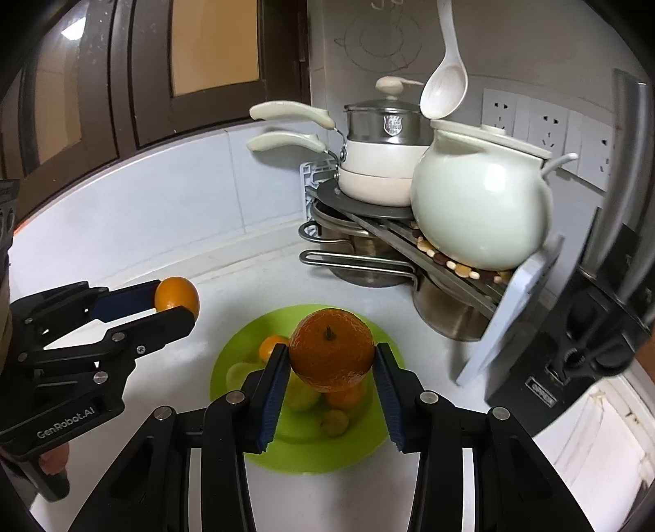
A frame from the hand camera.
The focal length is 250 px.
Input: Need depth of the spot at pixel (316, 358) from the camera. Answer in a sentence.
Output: From where the picture was taken, the spot at pixel (316, 358) is about 102 millimetres away.
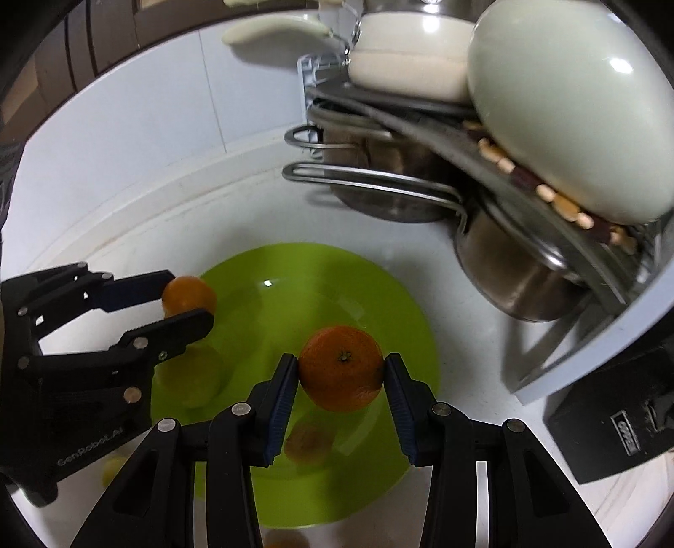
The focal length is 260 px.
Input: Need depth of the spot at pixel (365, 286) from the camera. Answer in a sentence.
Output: From where the picture was taken, the spot at pixel (365, 286) is about 206 millimetres away.
